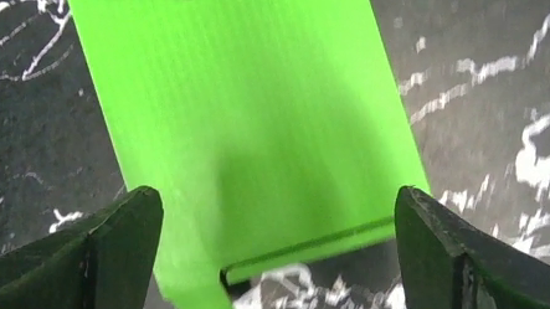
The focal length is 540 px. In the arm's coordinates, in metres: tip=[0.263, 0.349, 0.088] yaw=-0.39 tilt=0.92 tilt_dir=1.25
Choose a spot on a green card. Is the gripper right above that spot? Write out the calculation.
Green card: pixel (256, 117)
Where the gripper would land: (289, 189)
Gap right in the image ~ -0.012 m
Gap up in the image ~ 0.026 m
Image right, in the arm's axes = (cos(yaw), sin(yaw)) = (cos(-0.39), sin(-0.39)) = (0.925, -0.380)
Image up, in the arm's axes = (-sin(yaw), cos(yaw)) = (0.380, 0.925)
Move = gap right * image right + gap up * image up = -0.012 * (0.925, -0.380) + 0.026 * (0.380, 0.925) = (-0.001, 0.029) m
Target = tip + move = (0.263, 0.349) + (-0.001, 0.029) = (0.262, 0.378) m
Length of the move = sqrt((-0.001)**2 + 0.029**2) = 0.029 m
Lined up (within 0.02 m)? 0.029 >= 0.02, so no
